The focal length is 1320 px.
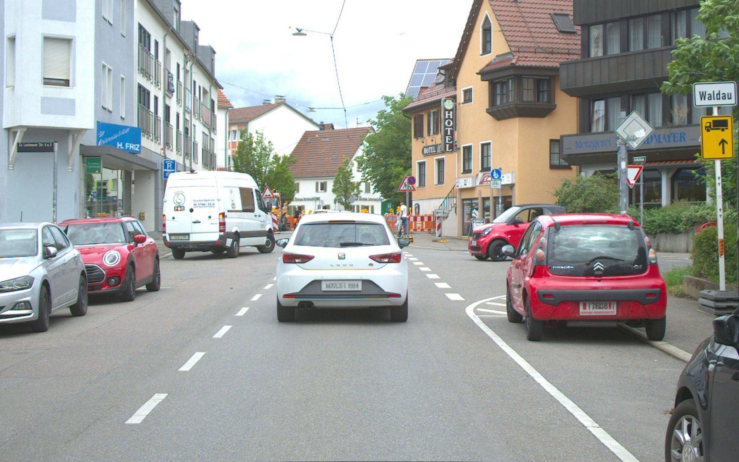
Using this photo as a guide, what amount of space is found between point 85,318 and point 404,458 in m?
11.9

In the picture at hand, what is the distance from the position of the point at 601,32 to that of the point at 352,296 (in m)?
36.8

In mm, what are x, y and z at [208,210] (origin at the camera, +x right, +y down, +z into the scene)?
(-4697, -474, 38948)

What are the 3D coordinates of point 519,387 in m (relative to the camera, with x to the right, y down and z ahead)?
(1.31, 1.39, 11.39)

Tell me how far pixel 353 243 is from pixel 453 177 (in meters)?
57.8

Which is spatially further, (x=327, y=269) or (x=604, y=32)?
(x=604, y=32)

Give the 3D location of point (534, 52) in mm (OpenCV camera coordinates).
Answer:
(7294, -7528, 57346)

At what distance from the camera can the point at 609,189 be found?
45647mm

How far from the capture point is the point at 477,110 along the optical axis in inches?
2465

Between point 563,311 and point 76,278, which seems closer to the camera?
point 563,311

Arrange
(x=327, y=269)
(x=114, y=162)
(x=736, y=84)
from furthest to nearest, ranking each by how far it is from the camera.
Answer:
(x=114, y=162) > (x=736, y=84) > (x=327, y=269)

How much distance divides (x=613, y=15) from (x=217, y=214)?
63.8 ft

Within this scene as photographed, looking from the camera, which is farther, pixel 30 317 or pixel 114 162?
pixel 114 162

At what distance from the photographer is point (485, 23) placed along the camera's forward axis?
61.5 m

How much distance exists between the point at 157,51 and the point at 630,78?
23.4 metres

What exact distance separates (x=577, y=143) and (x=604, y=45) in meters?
3.92

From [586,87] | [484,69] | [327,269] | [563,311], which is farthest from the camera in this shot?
[484,69]

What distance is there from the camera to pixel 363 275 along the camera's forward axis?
53.5 ft

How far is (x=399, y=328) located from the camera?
1660cm

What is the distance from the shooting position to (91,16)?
39.5 metres

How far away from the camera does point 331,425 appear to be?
929 cm

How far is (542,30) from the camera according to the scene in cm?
5877

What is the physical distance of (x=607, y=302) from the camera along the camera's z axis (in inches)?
585
